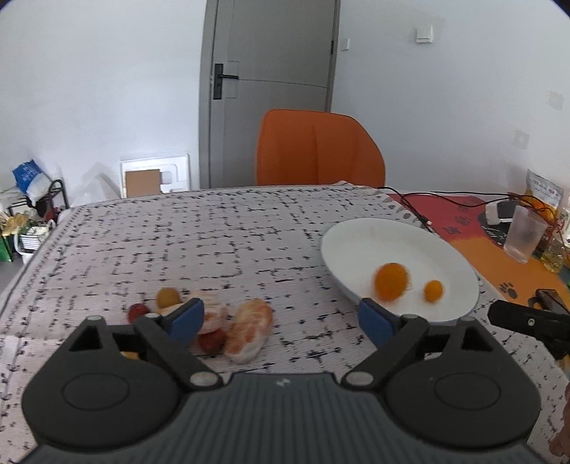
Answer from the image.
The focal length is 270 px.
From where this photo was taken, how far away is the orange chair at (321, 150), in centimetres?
The orange chair at (321, 150) sits about 84.6 centimetres away.
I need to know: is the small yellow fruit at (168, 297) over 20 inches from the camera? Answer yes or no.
no
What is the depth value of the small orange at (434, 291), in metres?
Looks like 0.263 metres.
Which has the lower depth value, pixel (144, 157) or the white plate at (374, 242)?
The white plate at (374, 242) is closest.
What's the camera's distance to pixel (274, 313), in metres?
About 0.256 metres.
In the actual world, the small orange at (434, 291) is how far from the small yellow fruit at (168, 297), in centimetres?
Estimated: 28.2 centimetres.
